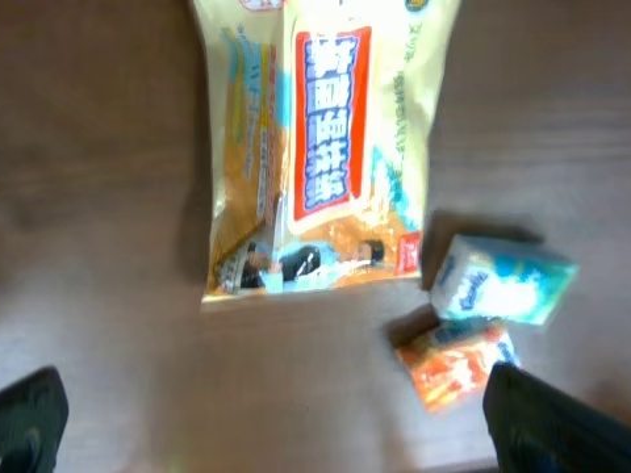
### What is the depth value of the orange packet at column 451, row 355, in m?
0.295

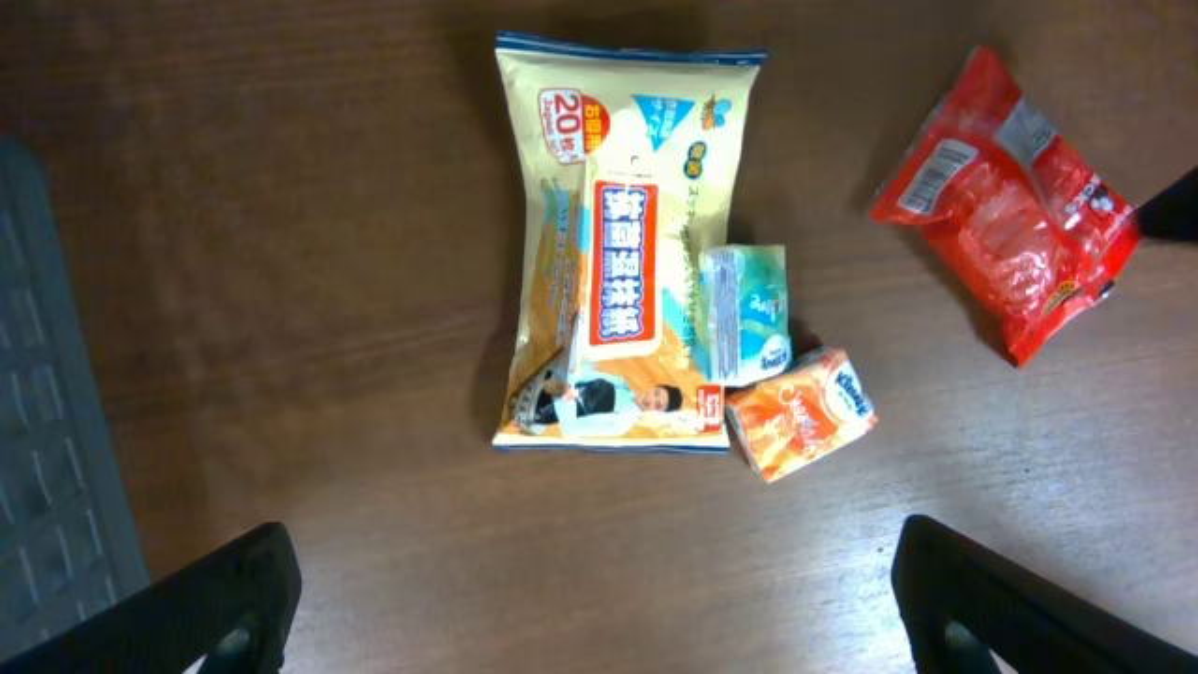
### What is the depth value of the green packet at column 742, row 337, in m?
0.317

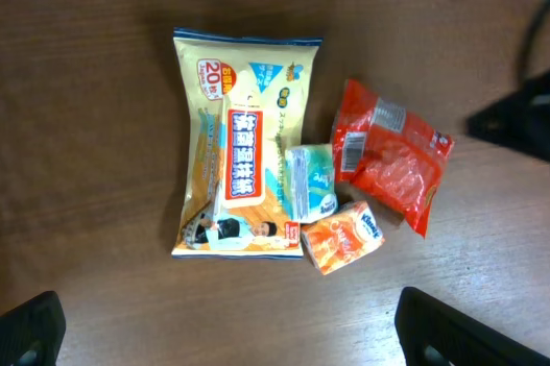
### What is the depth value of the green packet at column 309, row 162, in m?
0.318

